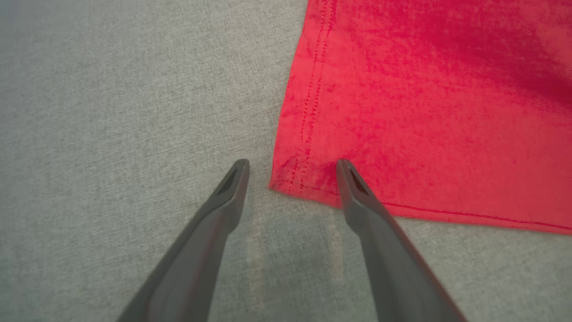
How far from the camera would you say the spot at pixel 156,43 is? About 148 mm
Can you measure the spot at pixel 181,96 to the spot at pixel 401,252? About 136 mm
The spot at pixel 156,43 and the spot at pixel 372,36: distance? About 145 mm
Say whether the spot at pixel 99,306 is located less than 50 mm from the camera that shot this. Nope
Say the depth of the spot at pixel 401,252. About 62 mm
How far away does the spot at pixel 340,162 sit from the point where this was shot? About 100 mm
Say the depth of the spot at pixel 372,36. About 137 mm
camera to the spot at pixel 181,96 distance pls About 133 mm
